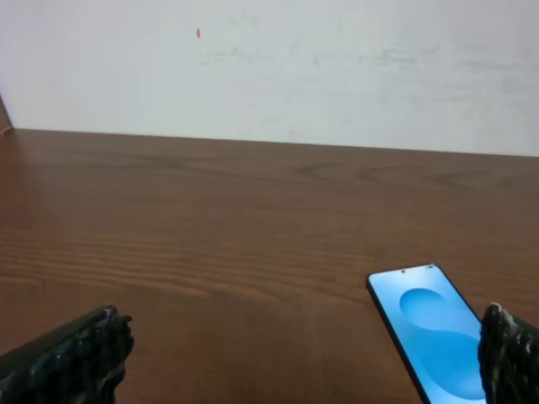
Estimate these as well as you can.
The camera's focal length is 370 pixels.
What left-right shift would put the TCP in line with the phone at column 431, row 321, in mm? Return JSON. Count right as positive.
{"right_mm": 100}

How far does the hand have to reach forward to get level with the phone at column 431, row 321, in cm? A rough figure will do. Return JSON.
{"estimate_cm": 15}

